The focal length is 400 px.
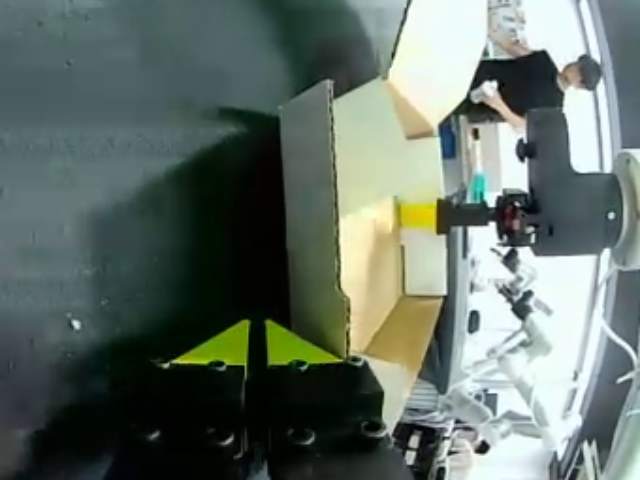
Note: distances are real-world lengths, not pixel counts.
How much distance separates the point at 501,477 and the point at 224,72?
21.733ft

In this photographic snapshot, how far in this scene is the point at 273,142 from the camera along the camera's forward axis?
0.457 feet

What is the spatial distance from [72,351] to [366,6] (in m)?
0.302

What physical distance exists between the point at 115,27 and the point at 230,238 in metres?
0.068

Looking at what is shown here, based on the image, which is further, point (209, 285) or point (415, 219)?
point (415, 219)

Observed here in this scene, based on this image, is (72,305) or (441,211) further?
(441,211)

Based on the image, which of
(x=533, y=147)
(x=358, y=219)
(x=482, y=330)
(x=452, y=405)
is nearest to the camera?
(x=358, y=219)

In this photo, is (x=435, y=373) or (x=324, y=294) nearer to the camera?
(x=324, y=294)

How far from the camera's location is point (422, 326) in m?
0.281

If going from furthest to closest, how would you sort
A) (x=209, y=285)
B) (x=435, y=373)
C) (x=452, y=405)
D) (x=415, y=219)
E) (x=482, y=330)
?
(x=482, y=330) > (x=452, y=405) > (x=435, y=373) > (x=415, y=219) > (x=209, y=285)

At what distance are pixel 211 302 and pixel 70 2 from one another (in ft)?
0.280

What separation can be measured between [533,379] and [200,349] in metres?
1.562

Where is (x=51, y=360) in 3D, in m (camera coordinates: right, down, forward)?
(-0.050, 0.026, 0.062)

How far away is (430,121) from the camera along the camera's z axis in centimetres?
26.3

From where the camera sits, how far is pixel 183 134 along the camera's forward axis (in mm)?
96

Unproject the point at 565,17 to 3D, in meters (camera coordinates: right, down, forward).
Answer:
(3.191, -2.517, 3.672)

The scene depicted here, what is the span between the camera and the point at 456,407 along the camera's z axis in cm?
179.9

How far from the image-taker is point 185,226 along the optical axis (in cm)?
9.8

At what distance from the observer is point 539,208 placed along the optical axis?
0.865 feet

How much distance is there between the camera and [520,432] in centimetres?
141.7

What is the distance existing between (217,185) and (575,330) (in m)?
5.539

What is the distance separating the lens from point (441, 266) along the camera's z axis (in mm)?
327

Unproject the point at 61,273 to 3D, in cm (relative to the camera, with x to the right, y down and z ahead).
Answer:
(-4.9, 0.8, 6.5)
